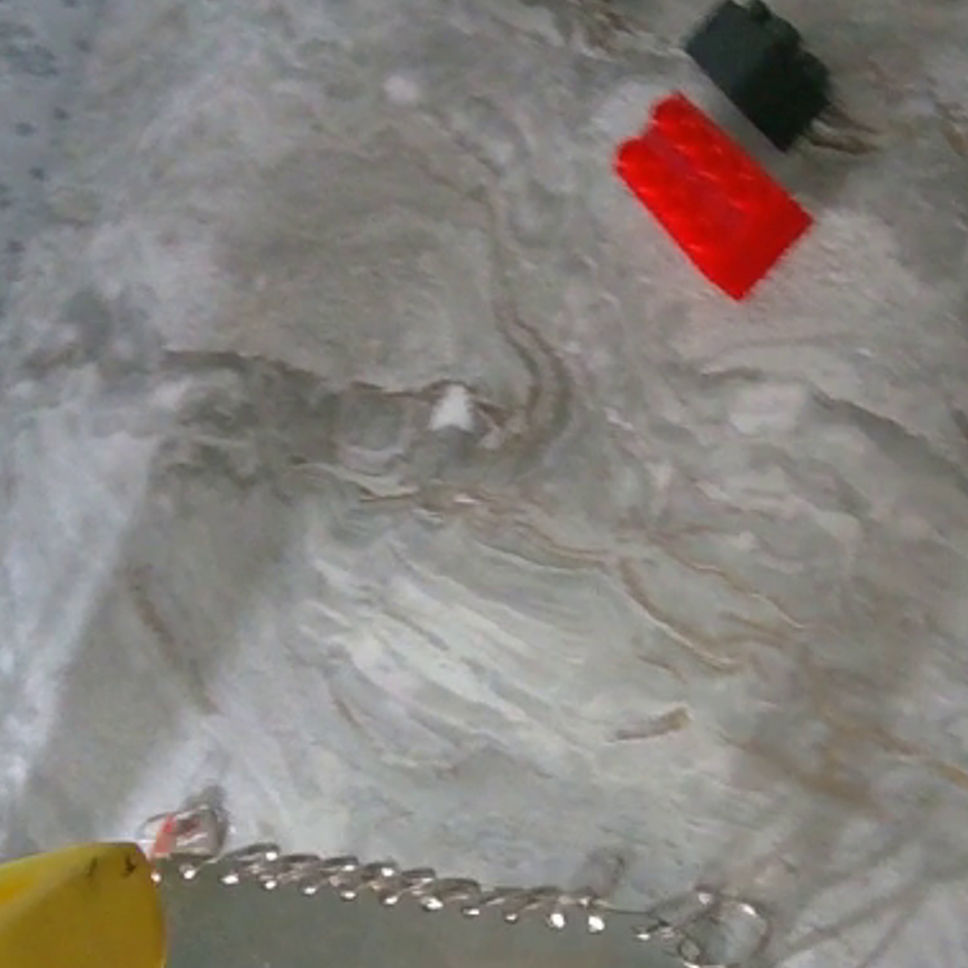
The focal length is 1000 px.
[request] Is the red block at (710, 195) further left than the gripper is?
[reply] no
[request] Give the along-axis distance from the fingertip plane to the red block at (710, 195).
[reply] The forward distance from the fingertips along the gripper's axis to the red block at (710, 195) is 22.3 cm.
